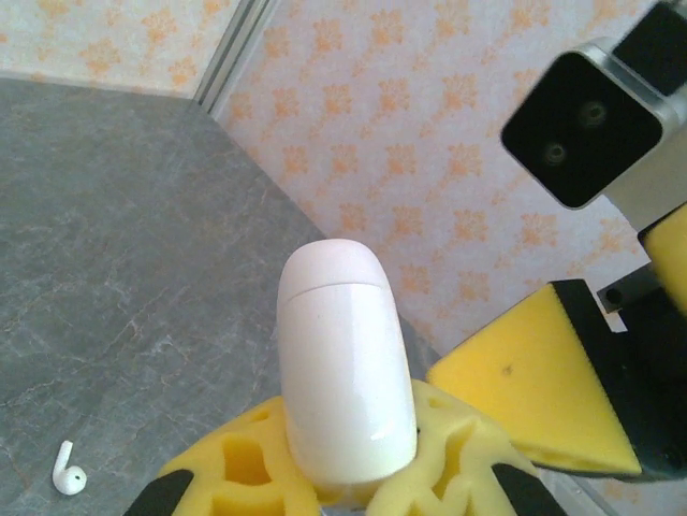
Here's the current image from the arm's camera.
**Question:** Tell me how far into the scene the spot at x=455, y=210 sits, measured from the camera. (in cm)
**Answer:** 62.3 centimeters

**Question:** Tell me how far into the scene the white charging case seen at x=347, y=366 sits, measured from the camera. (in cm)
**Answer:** 6.0 centimeters

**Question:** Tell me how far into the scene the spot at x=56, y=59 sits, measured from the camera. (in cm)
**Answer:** 51.8 centimeters

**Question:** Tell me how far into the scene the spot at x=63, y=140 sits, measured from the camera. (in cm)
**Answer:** 46.3 centimeters

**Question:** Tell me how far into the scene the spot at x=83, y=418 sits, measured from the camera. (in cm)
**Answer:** 28.7 centimeters

